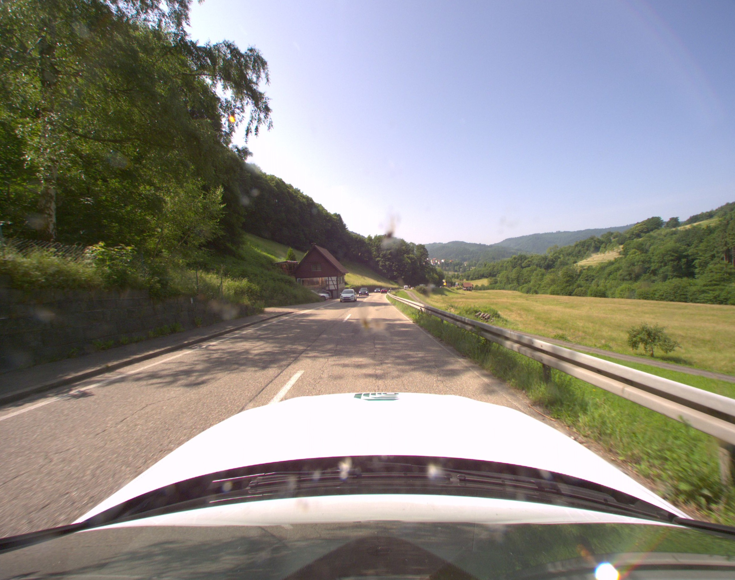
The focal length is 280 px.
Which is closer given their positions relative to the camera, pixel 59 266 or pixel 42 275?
pixel 42 275

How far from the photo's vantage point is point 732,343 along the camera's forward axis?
128 feet

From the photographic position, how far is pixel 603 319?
61.5 metres

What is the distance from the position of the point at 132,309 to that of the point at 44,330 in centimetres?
218

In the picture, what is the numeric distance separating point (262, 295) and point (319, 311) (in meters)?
6.54

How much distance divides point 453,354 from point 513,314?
3197 inches

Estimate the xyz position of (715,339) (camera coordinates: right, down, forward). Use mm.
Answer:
(51368, 7582, 41279)

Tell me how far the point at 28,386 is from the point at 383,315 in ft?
42.6

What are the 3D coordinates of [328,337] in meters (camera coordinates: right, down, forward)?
(-1.40, 1.56, 8.79)

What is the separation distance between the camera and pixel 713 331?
4529 cm

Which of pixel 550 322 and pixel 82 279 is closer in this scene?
pixel 82 279

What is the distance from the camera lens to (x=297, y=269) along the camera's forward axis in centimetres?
4338

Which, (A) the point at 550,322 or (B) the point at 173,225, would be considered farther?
(A) the point at 550,322

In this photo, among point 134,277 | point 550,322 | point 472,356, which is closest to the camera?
point 472,356

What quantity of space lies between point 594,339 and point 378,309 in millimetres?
49089

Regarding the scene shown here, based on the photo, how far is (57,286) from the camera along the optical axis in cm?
609

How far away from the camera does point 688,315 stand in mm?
67205

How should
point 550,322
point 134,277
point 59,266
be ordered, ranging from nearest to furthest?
point 59,266
point 134,277
point 550,322

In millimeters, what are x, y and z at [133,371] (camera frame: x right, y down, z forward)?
(-4727, 1629, 5433)

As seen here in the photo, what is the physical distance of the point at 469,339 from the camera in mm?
6053

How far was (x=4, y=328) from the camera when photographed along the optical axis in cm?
510

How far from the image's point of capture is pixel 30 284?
5595 millimetres

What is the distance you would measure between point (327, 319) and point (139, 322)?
7.44 m
